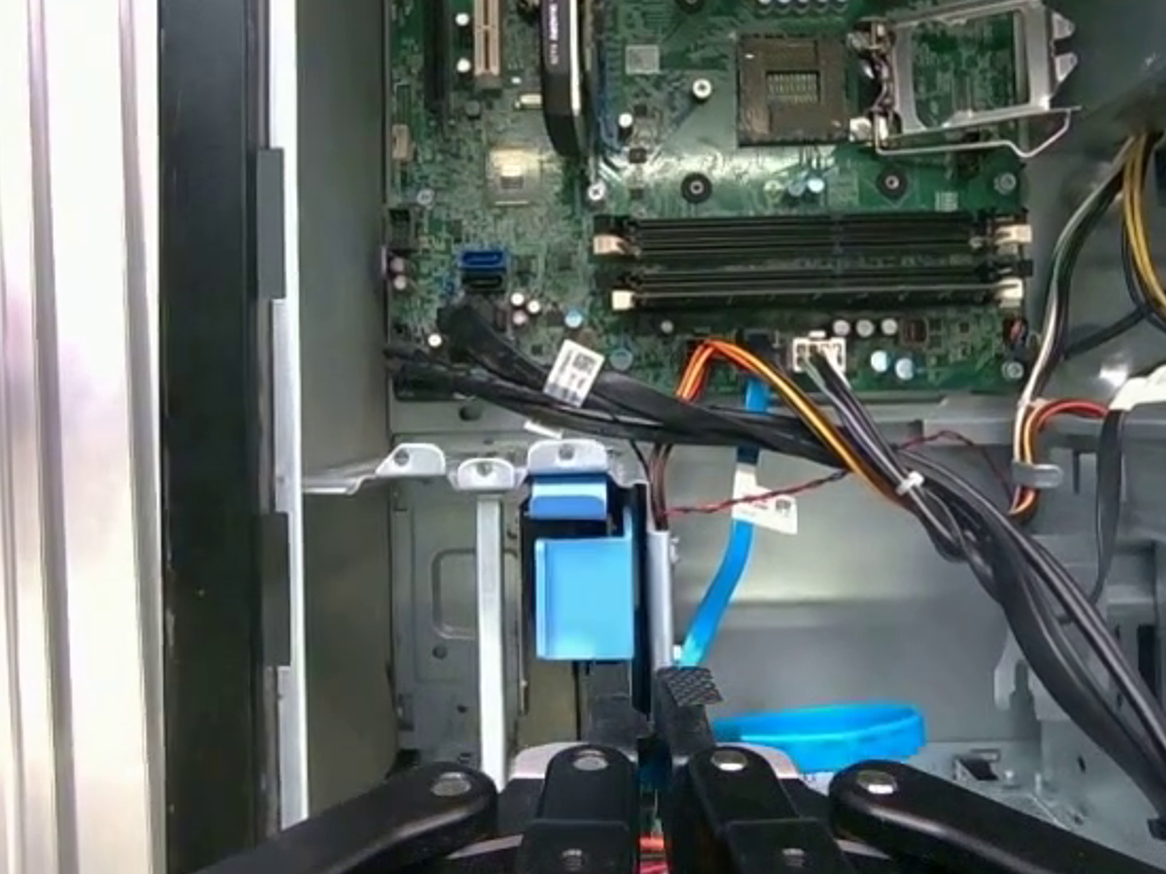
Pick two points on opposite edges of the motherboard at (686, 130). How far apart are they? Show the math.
Physical span ~ 23.0 cm
Edge pixels: (391, 130), (986, 130)
Apparent span = 986 - 391 = 595 px
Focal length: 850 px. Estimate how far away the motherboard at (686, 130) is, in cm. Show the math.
Depth = focal length * physical span / apparent span = 850 * 23.0 / 595 = 32.9 cm
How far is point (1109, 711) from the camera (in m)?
0.215
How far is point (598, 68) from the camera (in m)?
0.313
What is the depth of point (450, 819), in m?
0.100
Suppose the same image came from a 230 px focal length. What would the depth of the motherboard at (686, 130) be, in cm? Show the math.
Depth = focal length * physical span / apparent span = 230 * 23.0 / 595 = 8.9 cm
